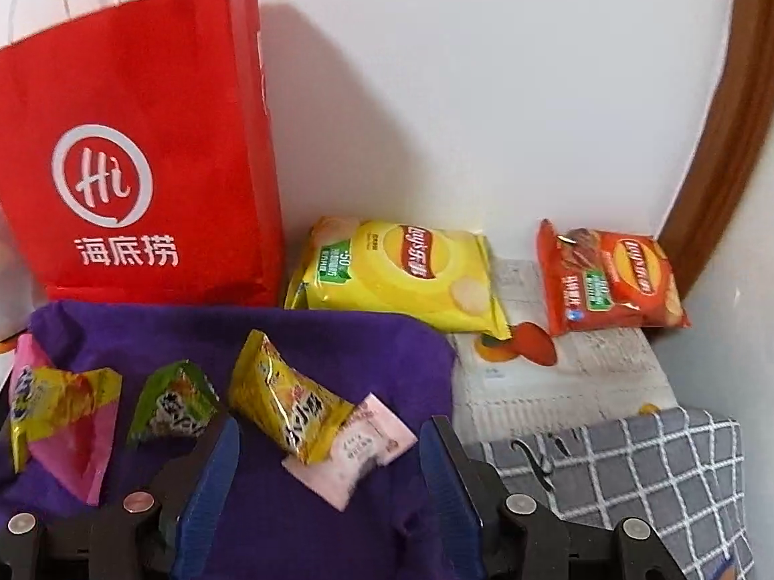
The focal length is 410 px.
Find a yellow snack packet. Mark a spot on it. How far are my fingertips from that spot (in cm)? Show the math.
Where the fingertips would meet: pixel (333, 432), depth ≈ 12.9 cm
Yellow snack packet: pixel (296, 411), depth ≈ 24.6 cm
Forward = object depth − fingertip depth = 24.6 − 12.9 = 11.7 cm
Right of the fingertips ≈ -2.1 cm
Down from the fingertips ≈ 1.9 cm
Distance = √(forward² + right² + down²) = √(11.7² + (-2.1)² + 1.9²) = 12.0 cm
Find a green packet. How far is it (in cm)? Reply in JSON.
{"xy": [178, 401], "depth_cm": 24.3}
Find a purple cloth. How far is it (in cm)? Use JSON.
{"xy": [281, 543], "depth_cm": 22.0}
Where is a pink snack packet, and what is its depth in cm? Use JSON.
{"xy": [371, 437], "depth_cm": 25.3}
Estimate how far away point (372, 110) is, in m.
0.313
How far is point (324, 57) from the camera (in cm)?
27.8
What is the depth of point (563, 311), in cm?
34.0
